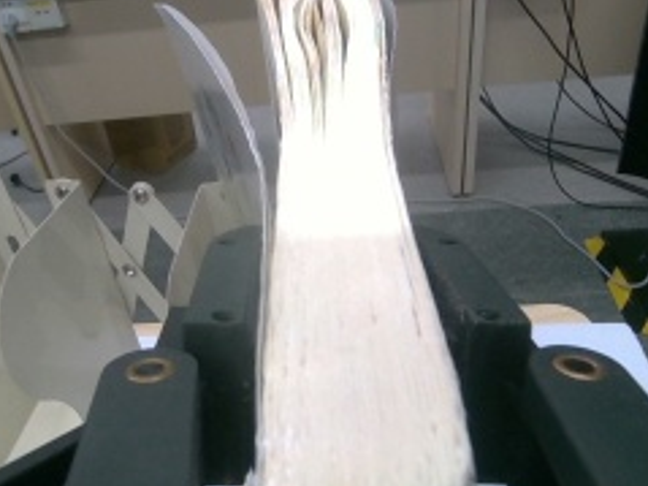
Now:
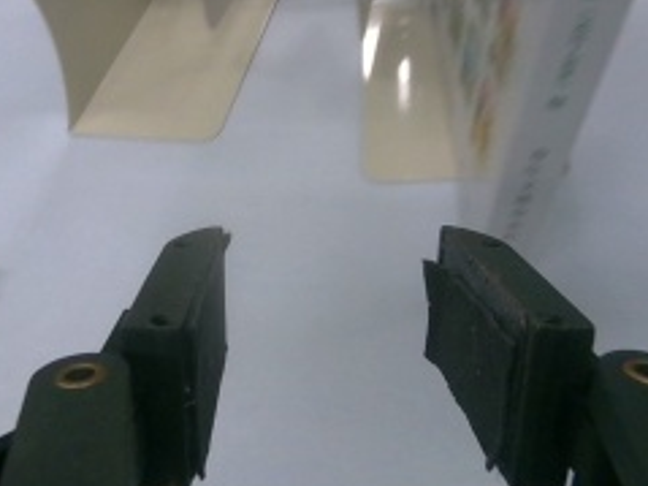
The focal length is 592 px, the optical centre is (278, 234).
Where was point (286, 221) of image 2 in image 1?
out of view
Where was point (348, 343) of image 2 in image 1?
out of view
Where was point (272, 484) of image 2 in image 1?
out of view
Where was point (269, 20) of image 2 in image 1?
hidden
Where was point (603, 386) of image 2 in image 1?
on the gripper
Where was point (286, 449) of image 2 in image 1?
out of view
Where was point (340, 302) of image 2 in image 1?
out of view
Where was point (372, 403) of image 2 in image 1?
out of view
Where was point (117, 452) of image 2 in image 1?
on the gripper
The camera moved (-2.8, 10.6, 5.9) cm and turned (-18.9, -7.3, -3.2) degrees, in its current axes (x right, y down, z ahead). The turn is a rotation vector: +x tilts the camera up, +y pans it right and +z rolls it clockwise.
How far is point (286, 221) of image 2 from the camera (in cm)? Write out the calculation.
Same point in image 1: out of view, so can't triangulate
Depth by eye ≈ 25.9 cm
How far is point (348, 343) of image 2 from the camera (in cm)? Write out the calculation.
Same point in image 1: out of view, so can't triangulate
Depth by eye ≈ 21.9 cm
